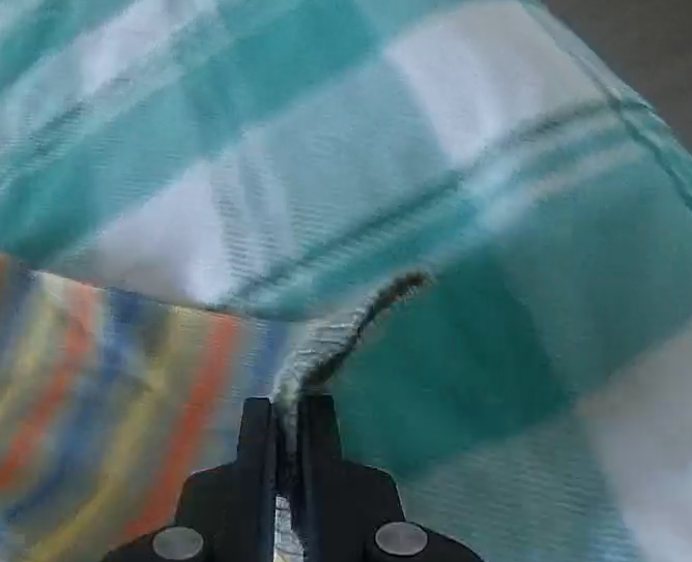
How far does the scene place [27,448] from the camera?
0.26 meters

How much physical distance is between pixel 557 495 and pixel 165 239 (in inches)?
7.75

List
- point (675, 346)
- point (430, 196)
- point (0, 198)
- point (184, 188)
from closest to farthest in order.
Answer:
1. point (675, 346)
2. point (430, 196)
3. point (184, 188)
4. point (0, 198)

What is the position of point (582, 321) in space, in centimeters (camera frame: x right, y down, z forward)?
(7.9, 1.4, 20.3)

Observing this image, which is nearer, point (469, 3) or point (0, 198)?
point (469, 3)

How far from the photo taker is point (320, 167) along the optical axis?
0.26 metres

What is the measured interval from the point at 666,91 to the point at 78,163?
80.3 centimetres

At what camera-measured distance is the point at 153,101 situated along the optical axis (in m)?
0.32

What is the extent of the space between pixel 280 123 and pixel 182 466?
0.15 m

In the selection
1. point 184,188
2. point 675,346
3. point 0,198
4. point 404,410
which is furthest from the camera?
point 0,198

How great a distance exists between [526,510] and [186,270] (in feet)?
0.55

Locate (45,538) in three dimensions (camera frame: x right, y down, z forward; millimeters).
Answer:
(-121, 108, 227)

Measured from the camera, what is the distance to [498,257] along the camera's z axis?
0.732 feet

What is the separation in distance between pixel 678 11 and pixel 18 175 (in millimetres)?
964

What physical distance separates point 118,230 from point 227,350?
96 millimetres

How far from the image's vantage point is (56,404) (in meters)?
0.26

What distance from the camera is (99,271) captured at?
28.8 centimetres

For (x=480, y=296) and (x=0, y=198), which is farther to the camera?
(x=0, y=198)

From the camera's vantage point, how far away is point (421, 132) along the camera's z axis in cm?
25.1

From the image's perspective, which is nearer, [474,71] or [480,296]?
[480,296]

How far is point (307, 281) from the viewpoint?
245mm

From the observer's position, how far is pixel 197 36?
333mm

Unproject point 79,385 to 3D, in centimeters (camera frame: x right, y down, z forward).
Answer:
(-11.7, 4.8, 26.3)
